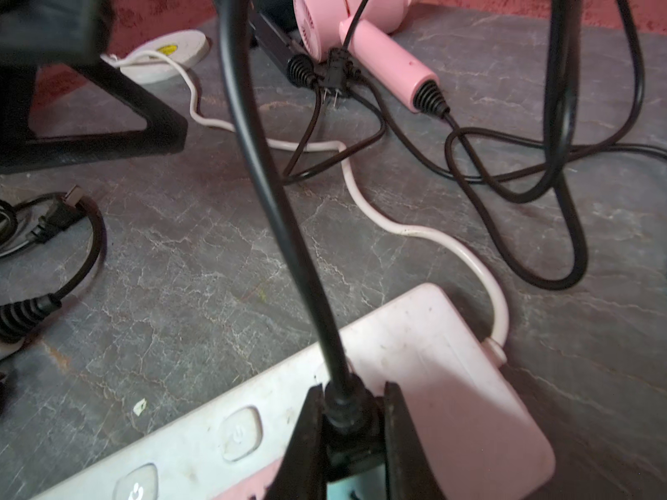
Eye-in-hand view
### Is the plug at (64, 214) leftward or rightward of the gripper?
left

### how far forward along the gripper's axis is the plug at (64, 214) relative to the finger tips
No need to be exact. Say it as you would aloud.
fifteen centimetres

